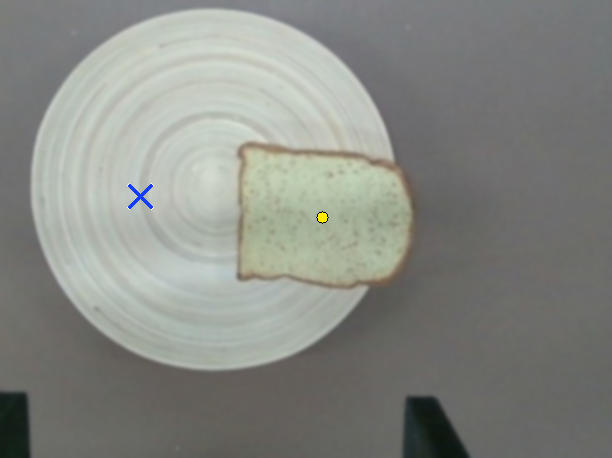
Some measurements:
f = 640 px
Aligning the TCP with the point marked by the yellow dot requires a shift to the right.
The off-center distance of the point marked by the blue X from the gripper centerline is 92 mm to the left.
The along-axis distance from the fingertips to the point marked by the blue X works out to 382 mm.
